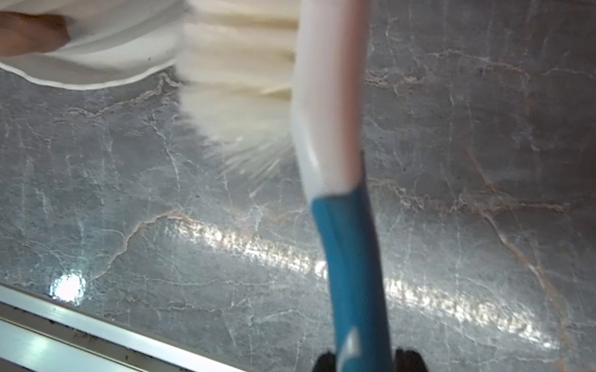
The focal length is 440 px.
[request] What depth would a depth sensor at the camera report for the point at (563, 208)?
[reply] Roughly 181 millimetres
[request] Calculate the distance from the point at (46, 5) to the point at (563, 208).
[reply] Roughly 206 millimetres
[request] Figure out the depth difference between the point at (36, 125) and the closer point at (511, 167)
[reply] Roughly 81 millimetres
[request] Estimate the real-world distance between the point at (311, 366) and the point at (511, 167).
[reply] Roughly 133 millimetres
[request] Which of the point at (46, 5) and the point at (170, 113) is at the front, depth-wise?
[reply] The point at (46, 5)
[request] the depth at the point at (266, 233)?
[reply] Roughly 229 millimetres
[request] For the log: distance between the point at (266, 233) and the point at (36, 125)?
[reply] Roughly 144 millimetres
